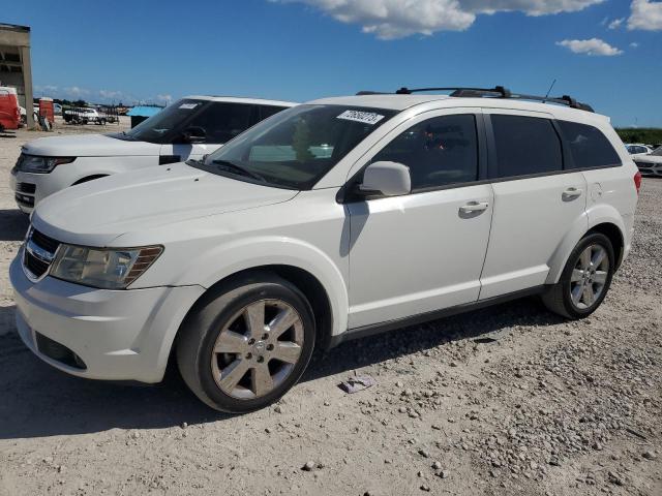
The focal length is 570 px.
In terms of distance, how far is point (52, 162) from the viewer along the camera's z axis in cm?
634

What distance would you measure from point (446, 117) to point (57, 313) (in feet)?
8.64

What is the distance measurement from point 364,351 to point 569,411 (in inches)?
54.4

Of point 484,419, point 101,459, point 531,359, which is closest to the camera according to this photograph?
point 101,459

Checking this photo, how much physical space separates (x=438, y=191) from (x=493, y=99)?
1.05 m

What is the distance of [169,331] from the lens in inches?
109

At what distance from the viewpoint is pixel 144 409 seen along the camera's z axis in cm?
313

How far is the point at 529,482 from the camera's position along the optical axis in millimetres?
2730

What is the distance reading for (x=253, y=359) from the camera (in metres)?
3.06

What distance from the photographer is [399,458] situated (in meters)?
2.85

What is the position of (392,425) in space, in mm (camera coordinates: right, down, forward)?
(343, 987, 3146)

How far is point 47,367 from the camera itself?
3.48 metres

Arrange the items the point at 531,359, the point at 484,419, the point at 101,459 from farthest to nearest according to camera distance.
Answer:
the point at 531,359 → the point at 484,419 → the point at 101,459

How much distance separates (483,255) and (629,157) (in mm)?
2107

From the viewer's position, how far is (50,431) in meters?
2.88

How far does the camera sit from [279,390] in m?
3.20

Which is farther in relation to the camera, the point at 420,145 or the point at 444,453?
the point at 420,145

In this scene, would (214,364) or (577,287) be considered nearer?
(214,364)

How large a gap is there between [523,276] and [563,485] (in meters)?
1.83

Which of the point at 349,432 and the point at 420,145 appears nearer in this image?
the point at 349,432

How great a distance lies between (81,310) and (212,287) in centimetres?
62

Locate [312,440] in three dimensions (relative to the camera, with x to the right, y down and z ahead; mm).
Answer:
(-95, 1010, 2961)

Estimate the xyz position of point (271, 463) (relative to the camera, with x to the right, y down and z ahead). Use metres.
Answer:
(-0.29, 1.05, 2.75)
